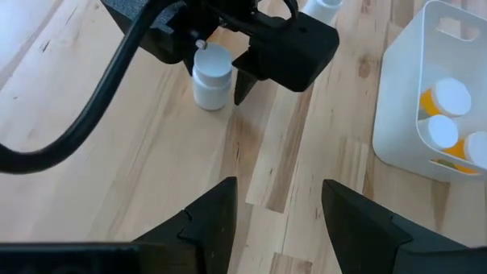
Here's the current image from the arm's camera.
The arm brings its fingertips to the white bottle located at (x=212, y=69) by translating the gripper 5.4 centimeters to the left, 4.1 centimeters up and 15.1 centimeters forward.
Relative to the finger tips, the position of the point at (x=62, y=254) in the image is lower.
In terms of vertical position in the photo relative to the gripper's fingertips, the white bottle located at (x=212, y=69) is further up.
